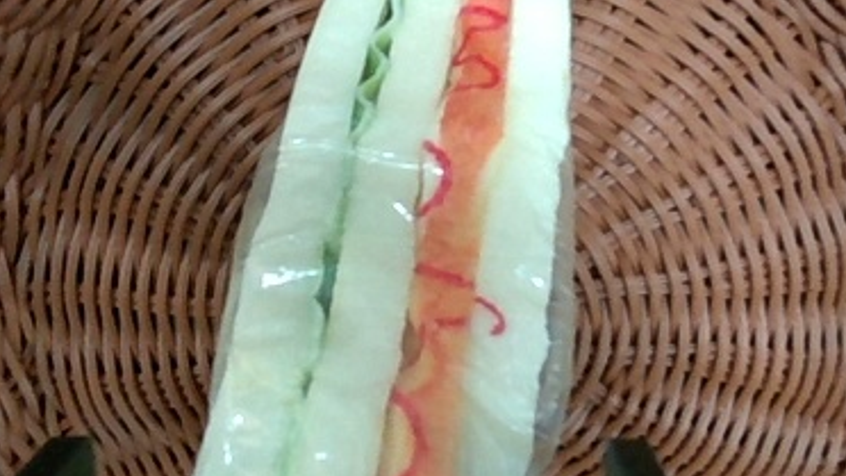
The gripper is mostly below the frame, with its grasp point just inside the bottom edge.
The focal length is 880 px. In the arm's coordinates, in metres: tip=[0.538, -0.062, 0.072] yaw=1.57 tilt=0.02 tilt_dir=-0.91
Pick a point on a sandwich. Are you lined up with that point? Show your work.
Sandwich: at (394, 347)
Where the gripper would land: (357, 456)
Gap right in the picture ≈ 0.009 m
Gap up in the picture ≈ 0.031 m
Picture right, in the arm's axes = (cos(yaw), sin(yaw)) = (cos(1.57), sin(1.57)) = (0.001, 1.000)
Picture up, in the arm's axes = (-sin(yaw), cos(yaw)) = (-1.000, 0.001)
Move = gap right × picture right + gap up × picture up = 0.009 × (0.001, 1.000) + 0.031 × (-1.000, 0.001) = (-0.031, 0.009) m
New position = tip + move = (0.538, -0.062) + (-0.031, 0.009) = (0.507, -0.053) m
Distance to move = √((-0.031)² + 0.009²) = 0.032 m
Lined up (within 0.02 m)? 0.032 ≥ 0.02, so no
